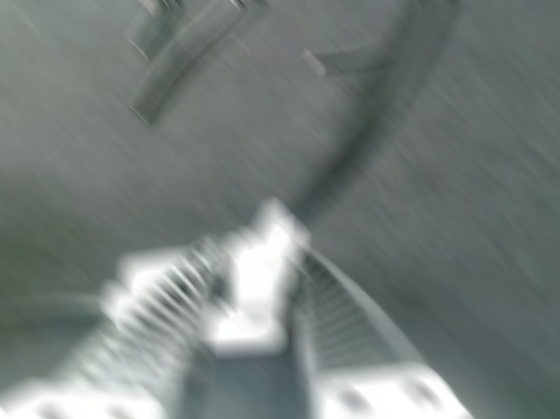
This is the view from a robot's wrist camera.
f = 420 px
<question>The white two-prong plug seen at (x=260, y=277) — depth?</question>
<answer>11.7 cm</answer>
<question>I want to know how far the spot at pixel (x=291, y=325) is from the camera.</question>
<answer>14.3 cm</answer>
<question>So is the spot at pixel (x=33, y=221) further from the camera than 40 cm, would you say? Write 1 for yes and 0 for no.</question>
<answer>0</answer>
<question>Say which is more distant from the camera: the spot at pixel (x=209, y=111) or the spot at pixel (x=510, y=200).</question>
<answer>the spot at pixel (x=209, y=111)</answer>
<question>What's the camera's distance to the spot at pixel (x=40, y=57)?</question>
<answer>20.6 cm</answer>
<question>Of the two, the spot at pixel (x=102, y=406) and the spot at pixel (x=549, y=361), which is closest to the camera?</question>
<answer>the spot at pixel (x=102, y=406)</answer>
